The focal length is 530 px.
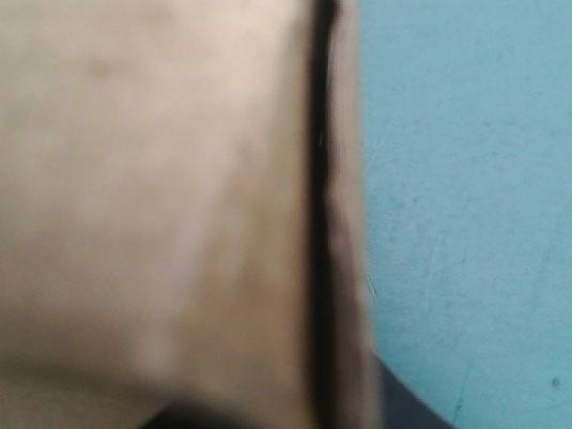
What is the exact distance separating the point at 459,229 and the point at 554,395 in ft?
0.230

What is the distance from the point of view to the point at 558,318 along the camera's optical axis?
0.210 m

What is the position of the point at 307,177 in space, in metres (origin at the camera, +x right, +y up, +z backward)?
(0.009, 0.017, -0.233)

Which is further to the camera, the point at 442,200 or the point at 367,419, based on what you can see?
the point at 442,200

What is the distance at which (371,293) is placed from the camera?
0.719ft

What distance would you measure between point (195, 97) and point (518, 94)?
0.144 metres

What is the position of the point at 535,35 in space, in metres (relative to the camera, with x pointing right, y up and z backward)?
(0.113, 0.081, -0.237)

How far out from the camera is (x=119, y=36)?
0.806 feet

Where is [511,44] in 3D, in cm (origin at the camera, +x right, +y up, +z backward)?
(10.2, 7.7, -23.7)

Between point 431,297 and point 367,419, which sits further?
point 431,297

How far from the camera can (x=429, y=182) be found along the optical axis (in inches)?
8.94

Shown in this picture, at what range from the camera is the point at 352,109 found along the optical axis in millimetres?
238

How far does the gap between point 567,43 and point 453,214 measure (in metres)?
0.095

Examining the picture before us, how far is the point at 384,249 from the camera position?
0.731ft

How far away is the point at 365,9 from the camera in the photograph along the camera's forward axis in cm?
24.9

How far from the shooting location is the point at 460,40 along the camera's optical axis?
0.788ft

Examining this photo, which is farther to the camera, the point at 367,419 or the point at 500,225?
the point at 500,225

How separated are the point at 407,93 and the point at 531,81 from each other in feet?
0.177

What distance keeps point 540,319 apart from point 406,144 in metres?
0.088

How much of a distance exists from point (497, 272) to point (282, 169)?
9.9cm

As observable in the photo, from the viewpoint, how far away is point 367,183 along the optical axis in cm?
23.0
